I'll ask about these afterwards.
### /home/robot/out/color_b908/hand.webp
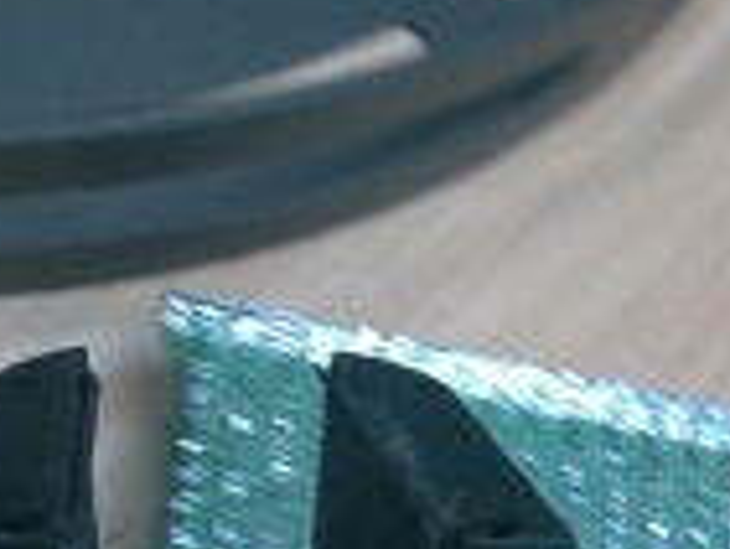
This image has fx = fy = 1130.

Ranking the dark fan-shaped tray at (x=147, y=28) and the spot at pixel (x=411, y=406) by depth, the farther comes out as the dark fan-shaped tray at (x=147, y=28).
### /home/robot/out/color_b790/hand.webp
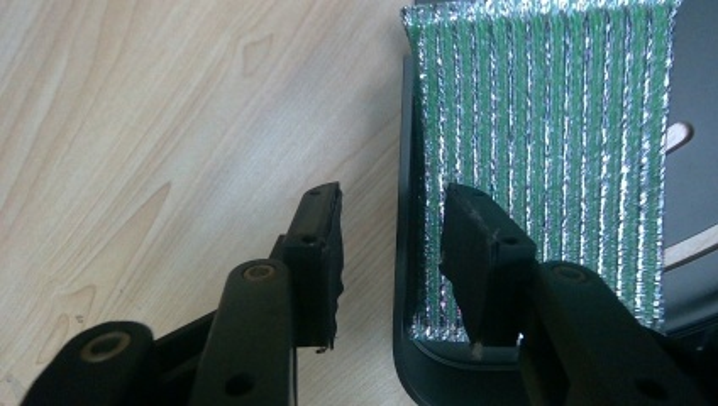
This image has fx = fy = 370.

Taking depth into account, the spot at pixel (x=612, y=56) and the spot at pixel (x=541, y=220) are 50 mm apart.
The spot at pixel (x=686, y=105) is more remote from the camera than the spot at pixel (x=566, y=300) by 72 mm.
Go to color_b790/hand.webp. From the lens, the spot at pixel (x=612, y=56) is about 102 mm away.
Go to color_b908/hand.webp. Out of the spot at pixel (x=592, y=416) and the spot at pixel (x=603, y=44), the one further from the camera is the spot at pixel (x=603, y=44).
